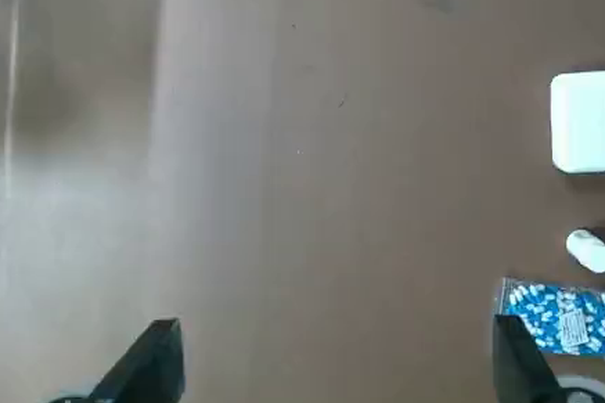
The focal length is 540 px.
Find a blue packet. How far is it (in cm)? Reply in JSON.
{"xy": [571, 319], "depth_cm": 62.3}
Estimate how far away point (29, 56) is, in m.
0.599
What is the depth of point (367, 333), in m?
0.635
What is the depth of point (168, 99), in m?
0.605
